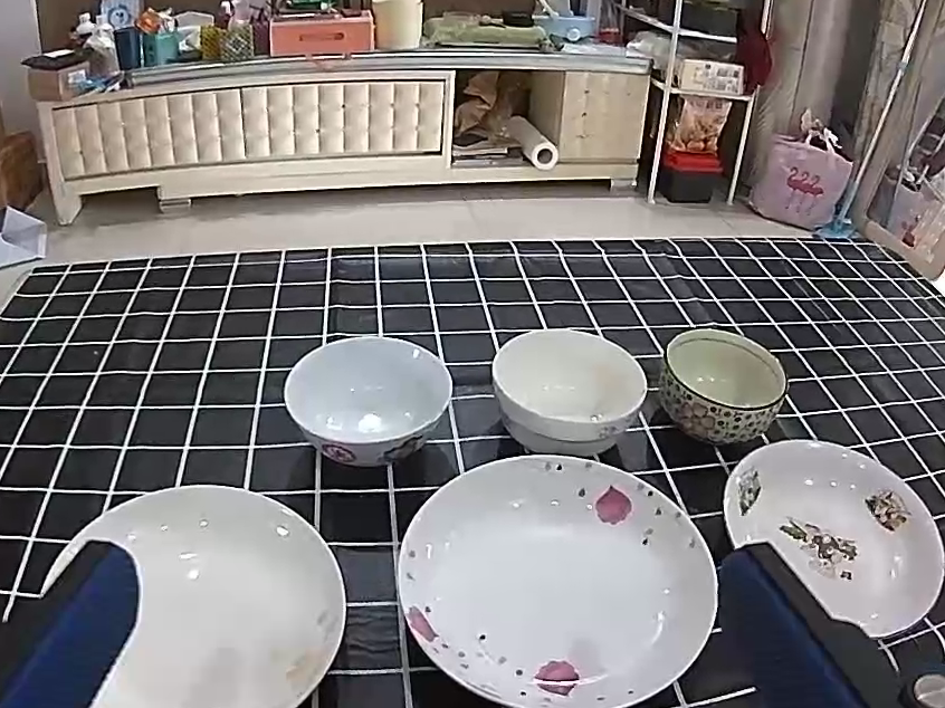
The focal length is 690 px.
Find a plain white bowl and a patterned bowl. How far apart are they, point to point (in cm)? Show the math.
Plain white bowl: pixel (366, 396), depth: about 51.1 cm
Patterned bowl: pixel (738, 382), depth: about 53.7 cm
Difference in the image plane: about 30.9 cm
Depth difference = 53.7 - 51.1 = 2.6 cm
Total distance = sqrt(difference in the image plane^2 + depth difference^2) = sqrt(30.9^2 + 2.6^2) = 31.0 cm
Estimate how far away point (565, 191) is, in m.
2.02
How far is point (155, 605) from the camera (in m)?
0.36
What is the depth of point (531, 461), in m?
0.45
